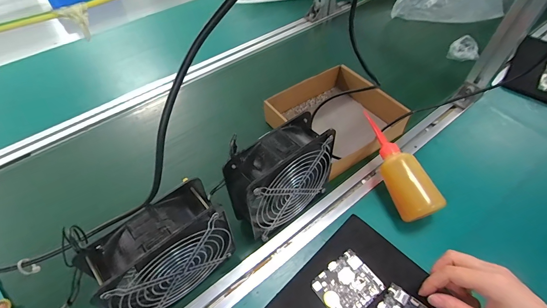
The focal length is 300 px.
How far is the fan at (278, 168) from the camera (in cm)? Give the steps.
Edges: (307, 112), (255, 238)
Physical size ≈ 19.4 cm
Size in pixels = √((307 - 255)² + (238 - 112)²) = 136 px
Depth = focal length × physical size / size in pixels = 300 × 19.4 / 136 = 42.8 cm
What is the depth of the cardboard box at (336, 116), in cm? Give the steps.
Edges: (263, 103), (408, 119)
Physical size ≈ 27.5 cm
Size in pixels = √((408 - 263)² + (119 - 103)²) = 146 px
Depth = focal length × physical size / size in pixels = 300 × 27.5 / 146 = 56.5 cm
